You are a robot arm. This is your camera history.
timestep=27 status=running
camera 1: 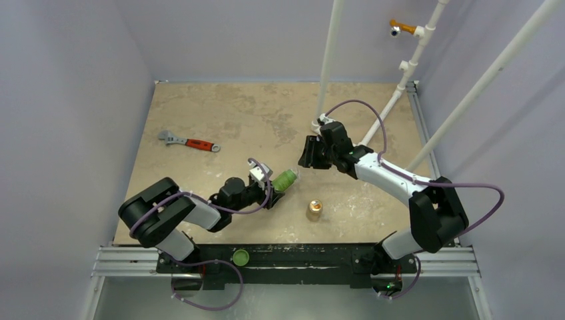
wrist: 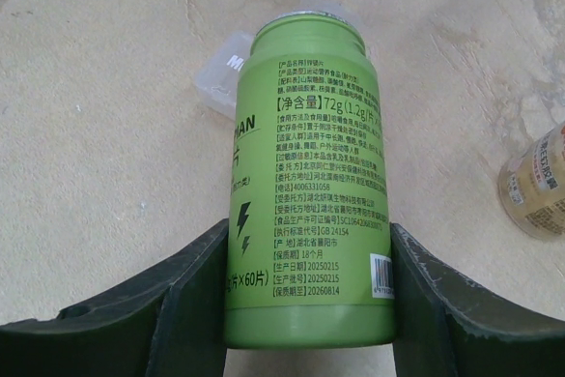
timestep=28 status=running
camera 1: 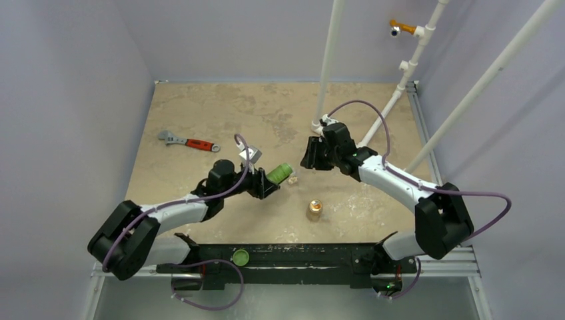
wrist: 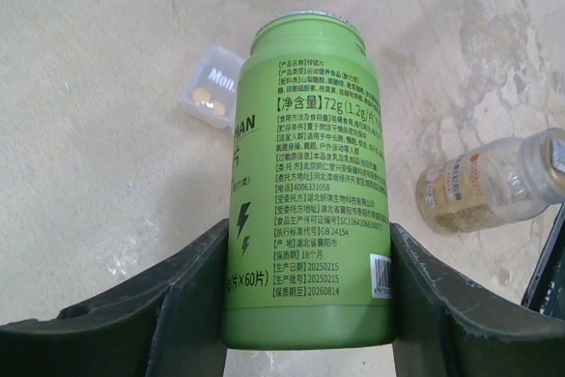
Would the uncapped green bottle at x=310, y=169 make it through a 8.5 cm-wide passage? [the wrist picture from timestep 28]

Yes.

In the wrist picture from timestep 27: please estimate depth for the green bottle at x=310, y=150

11.5 cm.

